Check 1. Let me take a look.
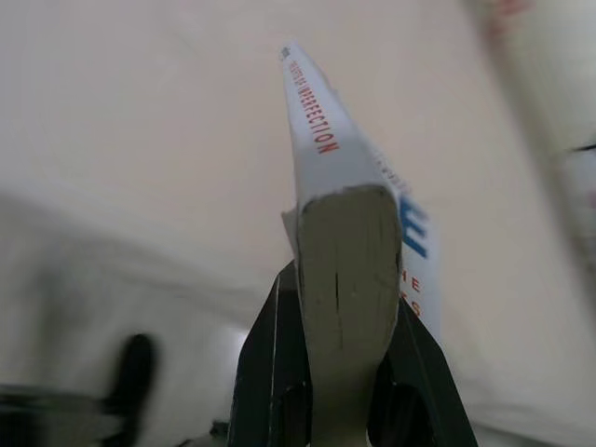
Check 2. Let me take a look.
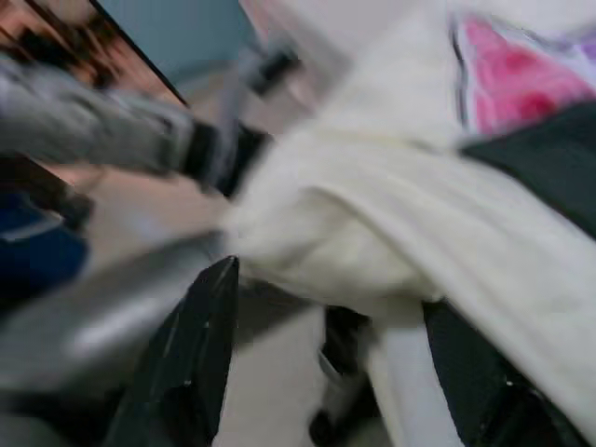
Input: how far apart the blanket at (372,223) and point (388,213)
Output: 0.005m
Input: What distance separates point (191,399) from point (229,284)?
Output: 0.032m
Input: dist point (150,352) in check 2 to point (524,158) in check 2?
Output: 0.101m
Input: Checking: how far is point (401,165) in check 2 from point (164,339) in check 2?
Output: 0.071m
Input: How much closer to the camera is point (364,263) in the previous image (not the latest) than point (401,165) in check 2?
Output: 0.041m
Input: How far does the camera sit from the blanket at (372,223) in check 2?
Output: 0.088m
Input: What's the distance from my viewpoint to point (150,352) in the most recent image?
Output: 0.076m
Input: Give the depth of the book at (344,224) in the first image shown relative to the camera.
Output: 0.057m
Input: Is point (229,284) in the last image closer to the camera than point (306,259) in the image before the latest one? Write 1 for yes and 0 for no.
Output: 0
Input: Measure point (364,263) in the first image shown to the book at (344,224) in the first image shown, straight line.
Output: 0.007m
